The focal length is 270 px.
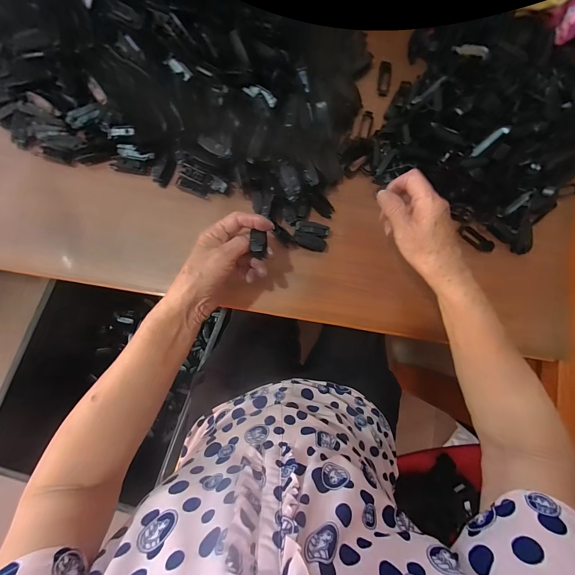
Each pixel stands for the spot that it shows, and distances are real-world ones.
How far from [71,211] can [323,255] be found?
375 millimetres

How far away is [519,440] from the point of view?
272 millimetres

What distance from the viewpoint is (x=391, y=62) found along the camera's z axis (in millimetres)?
438

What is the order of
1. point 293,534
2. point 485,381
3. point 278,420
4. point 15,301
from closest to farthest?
1. point 293,534
2. point 485,381
3. point 278,420
4. point 15,301

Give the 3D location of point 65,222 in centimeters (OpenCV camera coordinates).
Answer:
(-32.4, -9.5, 39.5)

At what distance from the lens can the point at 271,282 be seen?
0.38 meters

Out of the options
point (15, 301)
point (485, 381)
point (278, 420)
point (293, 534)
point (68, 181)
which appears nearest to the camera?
point (293, 534)

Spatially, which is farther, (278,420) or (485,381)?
(278,420)

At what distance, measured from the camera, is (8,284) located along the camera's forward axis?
950 mm

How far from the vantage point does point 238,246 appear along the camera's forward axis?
29.4 centimetres

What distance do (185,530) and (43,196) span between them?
0.45 metres

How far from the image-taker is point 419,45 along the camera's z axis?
42.4cm

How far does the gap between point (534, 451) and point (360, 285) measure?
0.843ft

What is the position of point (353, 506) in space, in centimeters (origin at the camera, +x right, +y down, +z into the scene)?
(5.9, 19.5, 24.1)

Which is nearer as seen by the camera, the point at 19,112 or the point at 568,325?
the point at 19,112

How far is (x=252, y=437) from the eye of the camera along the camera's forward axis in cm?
32.3

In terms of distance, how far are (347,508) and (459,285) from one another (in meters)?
0.23

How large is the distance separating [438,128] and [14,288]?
4.434 feet

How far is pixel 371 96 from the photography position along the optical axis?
1.388 ft

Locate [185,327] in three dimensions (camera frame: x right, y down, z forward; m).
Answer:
(-0.110, 0.043, 0.291)

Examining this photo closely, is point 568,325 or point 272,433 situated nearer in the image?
point 272,433

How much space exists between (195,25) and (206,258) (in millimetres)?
286

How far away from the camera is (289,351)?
47.6 centimetres
